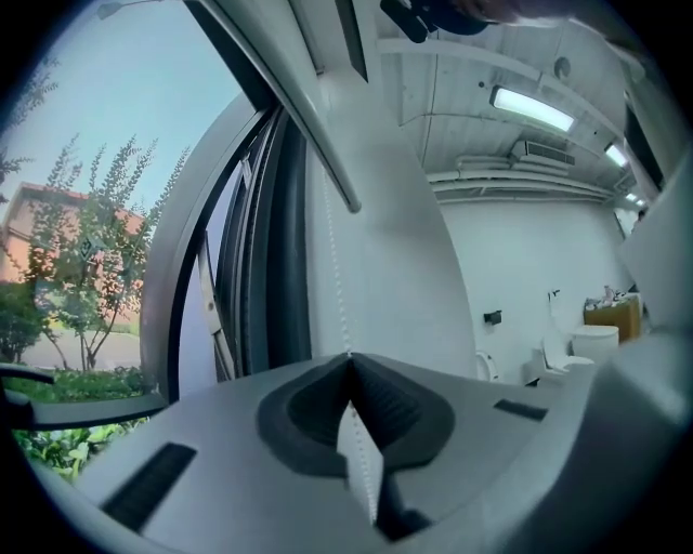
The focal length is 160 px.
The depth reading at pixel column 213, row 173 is 257 millimeters.
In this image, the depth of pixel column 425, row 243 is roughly 224 millimeters.
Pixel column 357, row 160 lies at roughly 292 millimeters from the camera.
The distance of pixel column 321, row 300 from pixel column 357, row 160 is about 283 millimeters.
